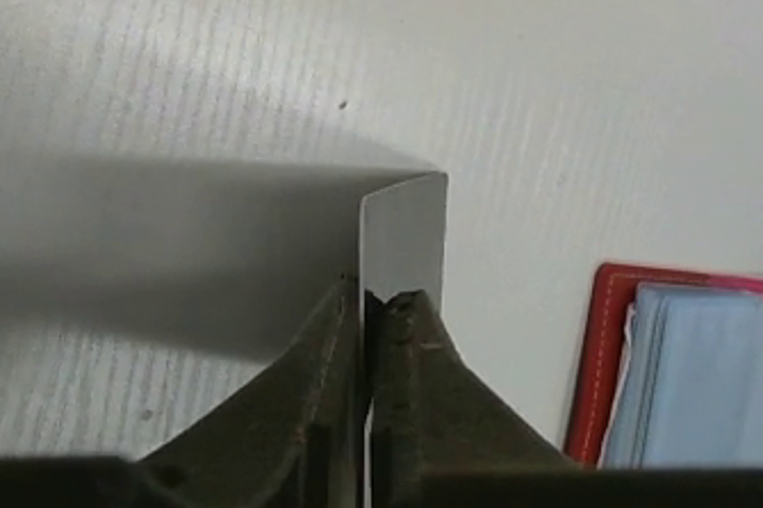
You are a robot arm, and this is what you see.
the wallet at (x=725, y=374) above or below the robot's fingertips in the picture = below
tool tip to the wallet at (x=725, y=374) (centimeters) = 18.0
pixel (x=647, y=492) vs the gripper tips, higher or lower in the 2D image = lower
